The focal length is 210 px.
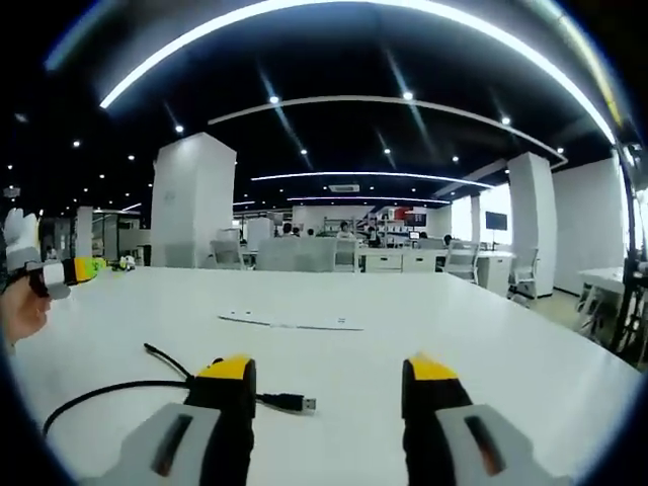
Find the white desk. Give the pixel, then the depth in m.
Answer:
[334,365], 0.260 m

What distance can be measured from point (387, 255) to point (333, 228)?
3.10 m

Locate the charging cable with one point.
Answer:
[122,386]

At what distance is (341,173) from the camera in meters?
4.92

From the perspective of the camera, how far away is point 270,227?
2516 millimetres

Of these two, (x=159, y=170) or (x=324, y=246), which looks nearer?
(x=324, y=246)

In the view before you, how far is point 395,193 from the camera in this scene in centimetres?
508.6

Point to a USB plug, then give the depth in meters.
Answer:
(294,403), 0.167 meters

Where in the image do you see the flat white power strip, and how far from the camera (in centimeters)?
[294,322], 40.3 centimeters

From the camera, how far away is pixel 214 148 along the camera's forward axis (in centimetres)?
265.4

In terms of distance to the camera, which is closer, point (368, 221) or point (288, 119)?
point (288, 119)

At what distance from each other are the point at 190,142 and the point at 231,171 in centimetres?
100.9

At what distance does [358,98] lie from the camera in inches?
82.33

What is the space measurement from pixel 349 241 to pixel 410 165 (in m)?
3.65

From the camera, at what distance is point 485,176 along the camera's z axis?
427.8 cm

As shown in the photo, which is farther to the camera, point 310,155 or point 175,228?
point 310,155

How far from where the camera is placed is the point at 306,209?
5.22 metres

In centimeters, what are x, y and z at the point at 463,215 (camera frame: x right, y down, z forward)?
(381.8, -120.8, 501.3)

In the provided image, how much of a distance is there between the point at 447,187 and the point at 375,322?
588.1 cm

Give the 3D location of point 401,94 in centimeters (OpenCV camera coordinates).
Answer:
(105.2, -230.8, 221.3)

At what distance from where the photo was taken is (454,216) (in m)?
5.06
